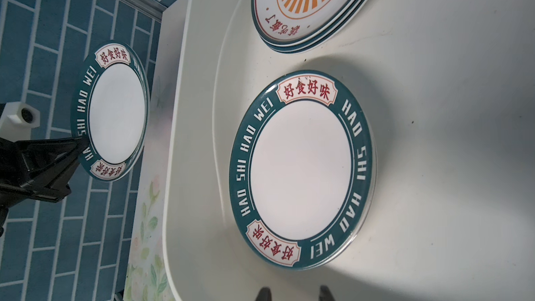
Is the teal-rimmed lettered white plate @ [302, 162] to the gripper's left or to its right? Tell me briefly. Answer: Right for the teal-rimmed lettered white plate @ [302, 162].
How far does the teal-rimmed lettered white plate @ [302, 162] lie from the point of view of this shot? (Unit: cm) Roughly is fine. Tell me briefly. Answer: 23 cm from the camera.
